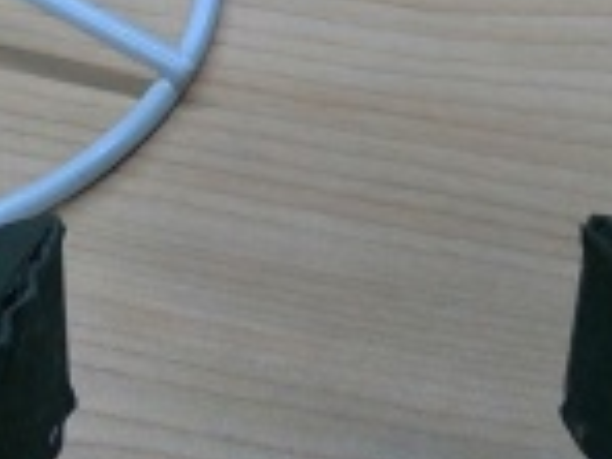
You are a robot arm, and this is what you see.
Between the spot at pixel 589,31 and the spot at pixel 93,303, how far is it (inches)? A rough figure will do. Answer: 4 inches
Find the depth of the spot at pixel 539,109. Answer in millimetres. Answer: 170 millimetres
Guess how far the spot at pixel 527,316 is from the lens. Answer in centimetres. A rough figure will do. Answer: 15 centimetres
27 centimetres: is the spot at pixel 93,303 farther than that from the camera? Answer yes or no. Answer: no
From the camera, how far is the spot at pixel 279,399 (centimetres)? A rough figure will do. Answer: 14 centimetres
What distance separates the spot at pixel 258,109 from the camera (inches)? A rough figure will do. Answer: 7 inches
